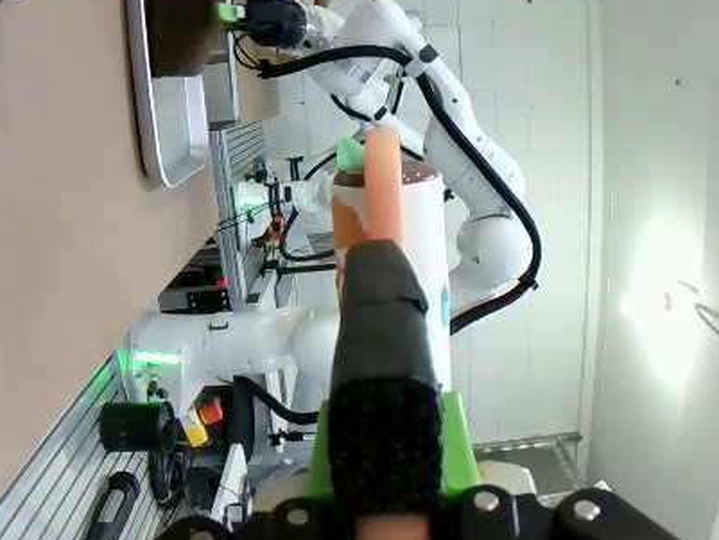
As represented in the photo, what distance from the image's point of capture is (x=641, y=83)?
3.259m

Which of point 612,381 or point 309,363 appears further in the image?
point 612,381

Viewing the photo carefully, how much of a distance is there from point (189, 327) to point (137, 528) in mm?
357

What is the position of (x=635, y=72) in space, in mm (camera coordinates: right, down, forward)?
(1552, -1114, 3310)

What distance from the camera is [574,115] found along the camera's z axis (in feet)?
13.099

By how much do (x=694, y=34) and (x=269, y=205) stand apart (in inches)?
82.24

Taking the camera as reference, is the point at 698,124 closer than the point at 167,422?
No

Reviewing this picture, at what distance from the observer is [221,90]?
2364 millimetres

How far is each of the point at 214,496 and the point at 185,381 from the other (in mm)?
466

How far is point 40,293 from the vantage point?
50.3 centimetres

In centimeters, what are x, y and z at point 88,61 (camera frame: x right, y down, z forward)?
(-28.4, -21.7, 61.4)

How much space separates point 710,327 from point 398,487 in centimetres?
305.5

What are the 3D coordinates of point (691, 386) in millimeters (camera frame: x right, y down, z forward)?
(1650, 583, 2903)

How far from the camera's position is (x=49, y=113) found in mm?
528

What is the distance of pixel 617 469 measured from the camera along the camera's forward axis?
389.5 cm

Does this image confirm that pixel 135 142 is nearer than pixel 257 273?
Yes

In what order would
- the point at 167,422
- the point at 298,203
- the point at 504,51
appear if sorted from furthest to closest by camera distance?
the point at 504,51 → the point at 298,203 → the point at 167,422

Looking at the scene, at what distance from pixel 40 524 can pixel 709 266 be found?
2849mm

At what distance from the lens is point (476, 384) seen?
450.6cm

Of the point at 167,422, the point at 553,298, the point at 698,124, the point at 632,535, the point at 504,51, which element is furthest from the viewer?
the point at 553,298

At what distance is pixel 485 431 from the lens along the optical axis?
4600 mm

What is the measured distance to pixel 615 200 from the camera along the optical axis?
149.27 inches

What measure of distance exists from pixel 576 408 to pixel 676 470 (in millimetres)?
1477
